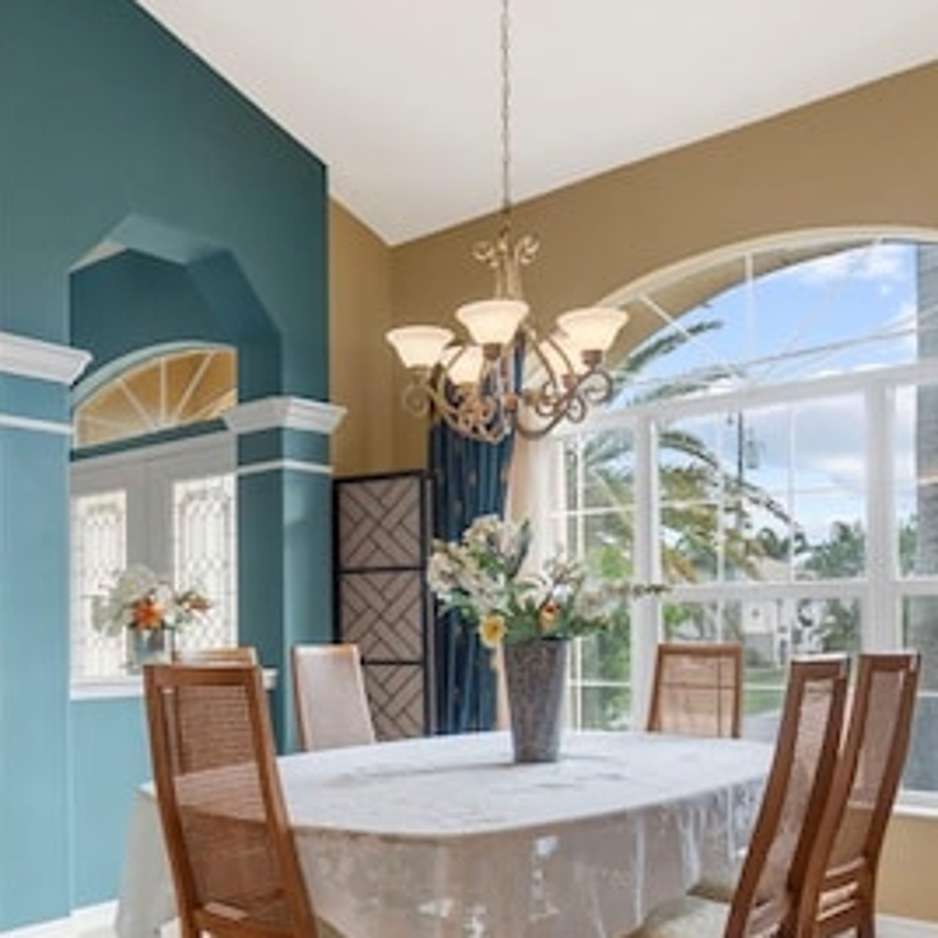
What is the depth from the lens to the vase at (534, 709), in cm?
289.1
